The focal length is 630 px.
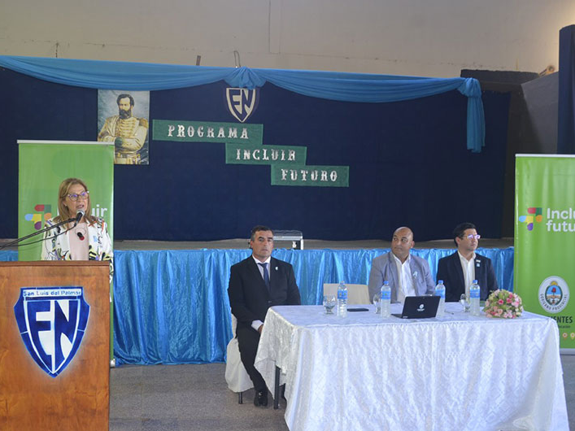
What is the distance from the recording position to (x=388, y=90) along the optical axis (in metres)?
7.38

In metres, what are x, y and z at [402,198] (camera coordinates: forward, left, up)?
(8.12, -1.48, 0.23)

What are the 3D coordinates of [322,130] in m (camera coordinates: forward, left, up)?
(7.89, -0.44, 1.07)

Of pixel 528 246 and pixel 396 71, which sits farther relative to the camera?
pixel 396 71

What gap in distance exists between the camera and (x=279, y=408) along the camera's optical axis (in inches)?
155

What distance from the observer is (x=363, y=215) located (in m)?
8.09

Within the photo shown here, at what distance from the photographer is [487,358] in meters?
3.46

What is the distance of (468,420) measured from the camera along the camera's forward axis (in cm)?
345

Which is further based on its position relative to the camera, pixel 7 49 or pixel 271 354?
pixel 7 49

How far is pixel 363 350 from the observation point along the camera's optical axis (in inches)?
129

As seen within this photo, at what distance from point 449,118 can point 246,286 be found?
4.92 metres

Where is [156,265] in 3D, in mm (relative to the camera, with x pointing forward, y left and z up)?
(5036, 1048, -400)

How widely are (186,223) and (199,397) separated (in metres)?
3.68

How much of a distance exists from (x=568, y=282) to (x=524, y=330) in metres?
2.27

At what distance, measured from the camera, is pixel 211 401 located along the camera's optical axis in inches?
160

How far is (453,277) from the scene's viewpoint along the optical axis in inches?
182

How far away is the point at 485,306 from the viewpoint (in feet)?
12.1

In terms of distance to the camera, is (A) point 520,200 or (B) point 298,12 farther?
(B) point 298,12

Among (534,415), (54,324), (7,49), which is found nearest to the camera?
(54,324)

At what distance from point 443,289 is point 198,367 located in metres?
2.21

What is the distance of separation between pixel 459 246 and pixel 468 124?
3412 mm

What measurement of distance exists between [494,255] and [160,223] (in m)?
3.85

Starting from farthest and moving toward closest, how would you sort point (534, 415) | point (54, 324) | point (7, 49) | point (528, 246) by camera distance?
point (7, 49) → point (528, 246) → point (534, 415) → point (54, 324)
